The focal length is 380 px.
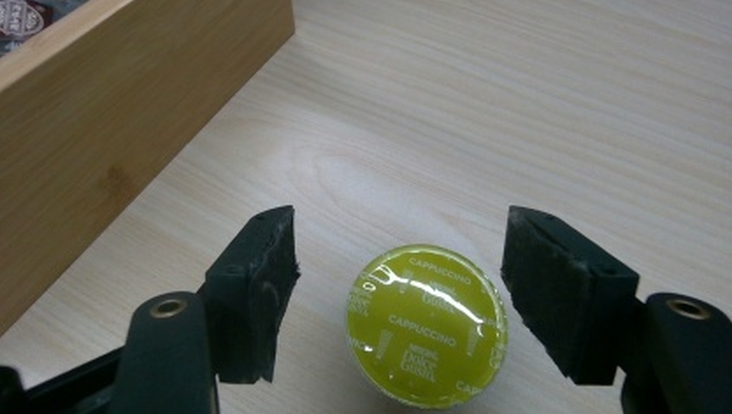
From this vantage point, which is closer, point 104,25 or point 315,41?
point 104,25

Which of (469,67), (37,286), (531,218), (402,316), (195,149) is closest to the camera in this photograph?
(531,218)

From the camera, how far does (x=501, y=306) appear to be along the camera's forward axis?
0.127m

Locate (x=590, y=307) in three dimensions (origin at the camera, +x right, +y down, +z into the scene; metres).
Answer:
(0.038, 0.017, 0.065)

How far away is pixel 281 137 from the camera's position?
205 mm

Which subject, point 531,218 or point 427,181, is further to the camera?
point 427,181

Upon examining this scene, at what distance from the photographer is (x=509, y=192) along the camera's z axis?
0.191 meters

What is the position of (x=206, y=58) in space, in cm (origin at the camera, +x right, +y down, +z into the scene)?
(-7.9, -7.3, 18.7)

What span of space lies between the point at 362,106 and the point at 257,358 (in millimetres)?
171

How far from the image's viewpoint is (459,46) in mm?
250

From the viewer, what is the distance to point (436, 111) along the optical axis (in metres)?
0.219

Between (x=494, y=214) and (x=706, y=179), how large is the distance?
0.121m

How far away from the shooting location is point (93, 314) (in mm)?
155

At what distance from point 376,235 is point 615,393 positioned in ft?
0.364

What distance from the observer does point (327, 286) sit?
0.539 feet

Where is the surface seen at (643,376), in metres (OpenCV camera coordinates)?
(0.044, 0.027, 0.060)

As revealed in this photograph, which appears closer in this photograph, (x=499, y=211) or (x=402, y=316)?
(x=402, y=316)

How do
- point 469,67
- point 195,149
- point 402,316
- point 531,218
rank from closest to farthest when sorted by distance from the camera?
point 531,218 < point 402,316 < point 195,149 < point 469,67

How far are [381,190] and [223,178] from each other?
79mm

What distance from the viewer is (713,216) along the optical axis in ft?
0.619

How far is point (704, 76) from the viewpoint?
0.243 m

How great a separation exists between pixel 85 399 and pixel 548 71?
267 millimetres

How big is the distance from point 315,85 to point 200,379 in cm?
19.9
